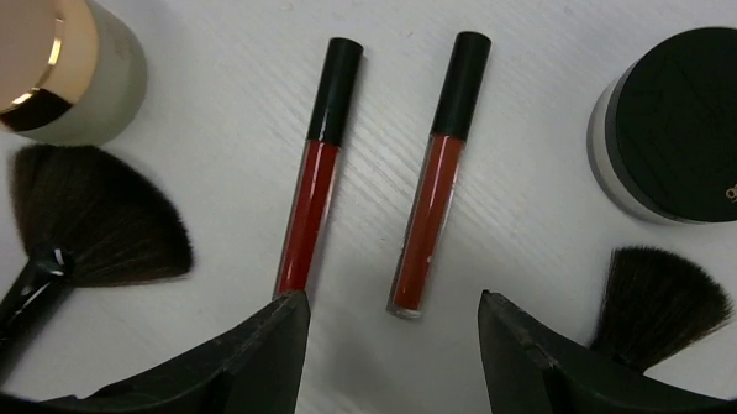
Prompt: To make the centring error on the round black-lidded jar worse, should the camera be rotated right or left? Return JSON.
Response: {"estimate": "left"}

Prompt: Which sideways error, left or right from the camera's view, does the round black-lidded jar have when the gripper is the reference? Return JSON.
Response: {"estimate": "right"}

